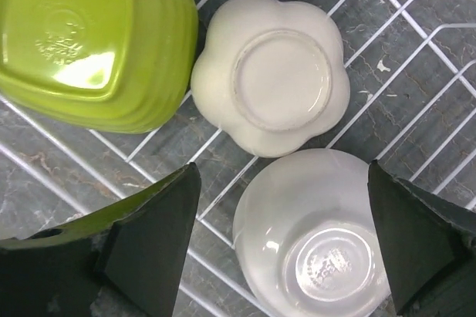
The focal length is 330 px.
<question>Pretend the robot grabs the green bowl located at (x=92, y=18) and brings it to the white bowl located at (x=268, y=78). Does the gripper carry it left or right in the frame?</question>
<answer>right</answer>
<question>I need to know whether the white bowl located at (x=268, y=78) is narrow enough for fingers that open to 54 millimeters. Is it? (Y/N)</question>
<answer>N</answer>
<question>Down or up in the picture: which way must the white bowl located at (x=268, y=78) go to end up at the green bowl located at (x=92, y=18)?</question>
<answer>up</answer>
